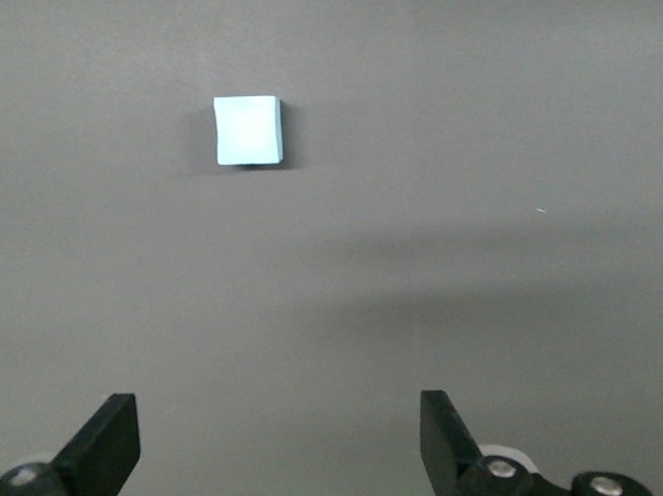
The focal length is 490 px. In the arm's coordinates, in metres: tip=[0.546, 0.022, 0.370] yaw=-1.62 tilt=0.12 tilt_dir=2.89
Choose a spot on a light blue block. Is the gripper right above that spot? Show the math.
Light blue block: at (248, 119)
Spot straight below the gripper: (310, 228)
Gap right in the image ≈ -0.056 m
Gap up in the image ≈ 0.115 m
Image right, in the arm's axes = (cos(yaw), sin(yaw)) = (cos(-1.62), sin(-1.62)) = (-0.049, -0.999)
Image up, in the arm's axes = (-sin(yaw), cos(yaw)) = (0.999, -0.049)
Move = gap right * image right + gap up * image up = -0.056 * (-0.049, -0.999) + 0.115 * (0.999, -0.049) = (0.118, 0.050) m
New position = tip + move = (0.546, 0.022) + (0.118, 0.050) = (0.664, 0.072) m
Length of the move = sqrt(0.118^2 + 0.050^2) = 0.128 m
Lined up (within 0.02 m)? 0.128 >= 0.02, so no
